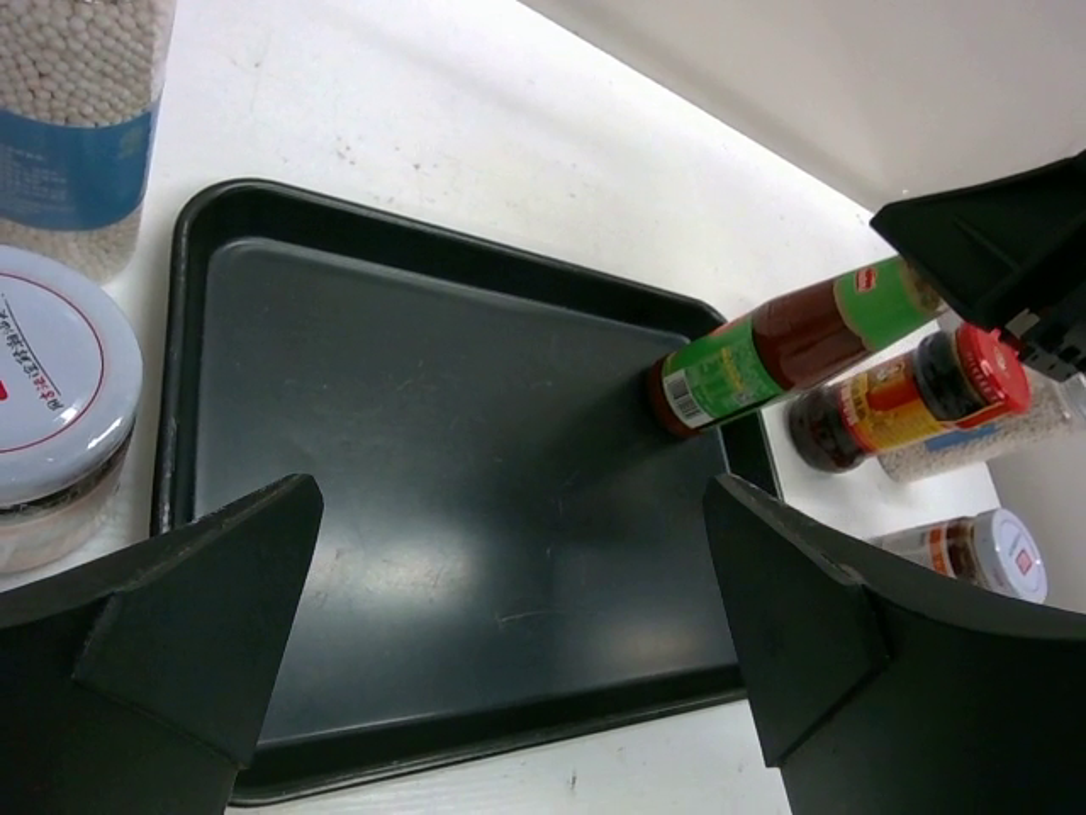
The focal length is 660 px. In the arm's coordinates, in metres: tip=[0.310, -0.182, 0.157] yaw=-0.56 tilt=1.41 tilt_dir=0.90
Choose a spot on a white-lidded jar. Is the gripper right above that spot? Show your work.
White-lidded jar: at (70, 348)
Spot straight below the gripper: (306, 606)
Offset right in the image ~ -0.092 m
Offset up in the image ~ 0.031 m
Image right, in the arm's axes = (cos(yaw), sin(yaw)) = (cos(-0.56), sin(-0.56)) = (0.847, -0.531)
Image up, in the arm's axes = (-sin(yaw), cos(yaw)) = (0.531, 0.847)
Move = offset right * image right + offset up * image up = -0.092 * (0.847, -0.531) + 0.031 * (0.531, 0.847) = (-0.061, 0.075) m
Target = tip + move = (0.310, -0.182) + (-0.061, 0.075) = (0.249, -0.107) m
Distance to move = sqrt((-0.061)**2 + 0.075**2) = 0.097 m
Lined up (within 0.02 m)? 0.097 >= 0.02, so no
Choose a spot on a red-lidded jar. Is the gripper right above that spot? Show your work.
Red-lidded jar: at (962, 381)
Spot straight below the gripper: (306, 606)
Offset right in the image ~ 0.325 m
Offset up in the image ~ 0.146 m
Image right, in the arm's axes = (cos(yaw), sin(yaw)) = (cos(-0.56), sin(-0.56)) = (0.847, -0.531)
Image up, in the arm's axes = (-sin(yaw), cos(yaw)) = (0.531, 0.847)
Move = offset right * image right + offset up * image up = 0.325 * (0.847, -0.531) + 0.146 * (0.531, 0.847) = (0.353, -0.049) m
Target = tip + move = (0.310, -0.182) + (0.353, -0.049) = (0.663, -0.231) m
Distance to move = sqrt(0.353**2 + (-0.049)**2) = 0.356 m
Lined up (within 0.02 m)? 0.356 >= 0.02, so no
